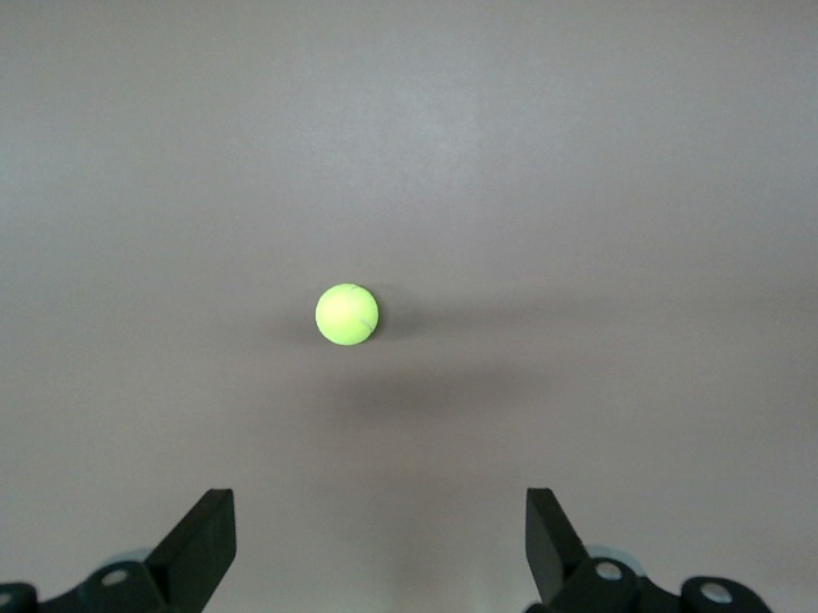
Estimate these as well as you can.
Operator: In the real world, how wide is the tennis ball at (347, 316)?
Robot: 2.6in.
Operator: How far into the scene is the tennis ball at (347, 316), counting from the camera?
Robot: 19.8in.
